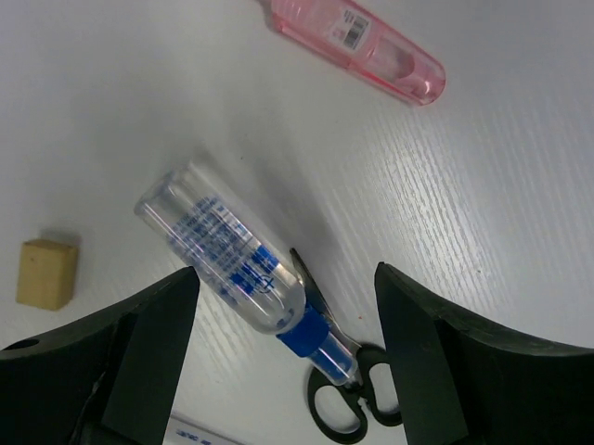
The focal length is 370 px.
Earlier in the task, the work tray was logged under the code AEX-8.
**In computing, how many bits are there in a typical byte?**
Eight bits

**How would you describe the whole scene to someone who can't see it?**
The view looks down on a pale, plain surface with a few items scattered across it. A clear container with blue markings lies next to a pair of scissors, with a small tan block and a pink see-through object elsewhere on the table. Two black gripper fingers reach in from the bottom corners.

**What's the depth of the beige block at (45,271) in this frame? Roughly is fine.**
around 18 cm

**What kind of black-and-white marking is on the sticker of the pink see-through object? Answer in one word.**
Barcode

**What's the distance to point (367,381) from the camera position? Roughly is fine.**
around 20 cm

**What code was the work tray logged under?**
The work tray was logged under the code AEX-8.

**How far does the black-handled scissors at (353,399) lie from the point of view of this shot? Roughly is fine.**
around 20 cm

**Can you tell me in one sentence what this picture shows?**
Two dark gripper fingers are over a pale tabletop with several small objects on it, including a clear container with blue markings and a pair of scissors.

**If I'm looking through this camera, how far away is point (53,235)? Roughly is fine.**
around 19 cm

